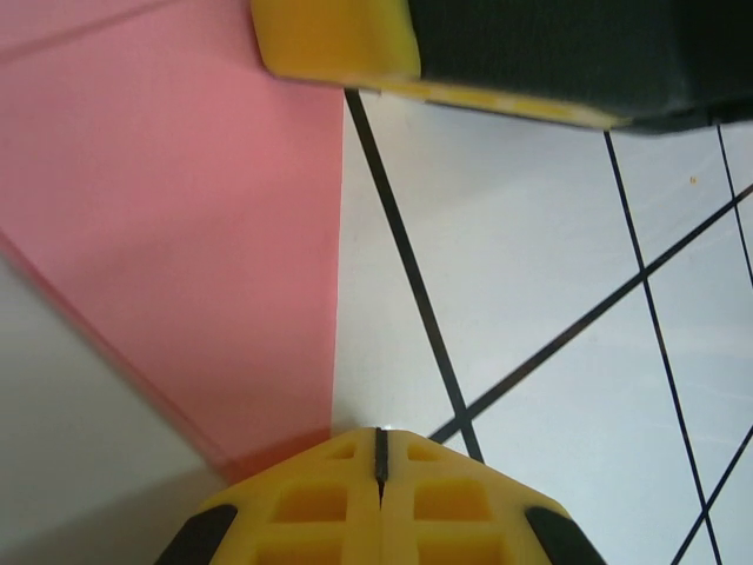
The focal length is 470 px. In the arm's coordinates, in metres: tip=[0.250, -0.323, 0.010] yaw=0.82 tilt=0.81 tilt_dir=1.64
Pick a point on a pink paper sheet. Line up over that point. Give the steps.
Pink paper sheet: pixel (171, 173)
Where the gripper would land: (368, 449)
Gap right in the image ≈ -0.041 m
Gap up in the image ≈ 0.052 m
Image right, in the arm's axes = (cos(yaw), sin(yaw)) = (cos(0.82), sin(0.82)) = (0.682, 0.731)
Image up, in the arm's axes = (-sin(yaw), cos(yaw)) = (-0.731, 0.682)
Move = gap right * image right + gap up * image up = -0.041 * (0.682, 0.731) + 0.052 * (-0.731, 0.682) = (-0.066, 0.005) m
Target = tip + move = (0.250, -0.323) + (-0.066, 0.005) = (0.184, -0.318) m
Distance to move = sqrt((-0.066)^2 + 0.005^2) = 0.066 m
Lined up before the move (within 0.02 m)? 0.066 >= 0.02, so no
